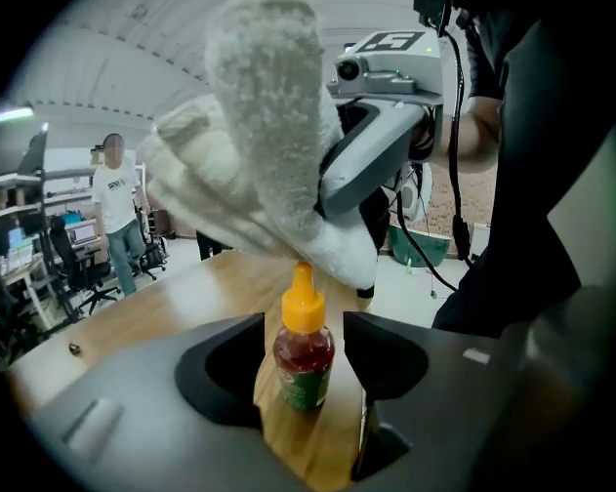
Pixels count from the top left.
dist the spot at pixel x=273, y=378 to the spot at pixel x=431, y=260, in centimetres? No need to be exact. 305 centimetres
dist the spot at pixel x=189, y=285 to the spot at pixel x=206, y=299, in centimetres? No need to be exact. 11 centimetres
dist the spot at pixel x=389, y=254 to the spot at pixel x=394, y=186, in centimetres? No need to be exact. 306 centimetres
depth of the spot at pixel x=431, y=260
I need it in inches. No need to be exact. 86 inches
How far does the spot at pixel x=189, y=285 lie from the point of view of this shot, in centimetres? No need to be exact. 36 centimetres
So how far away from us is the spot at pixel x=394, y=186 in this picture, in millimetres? 135 millimetres
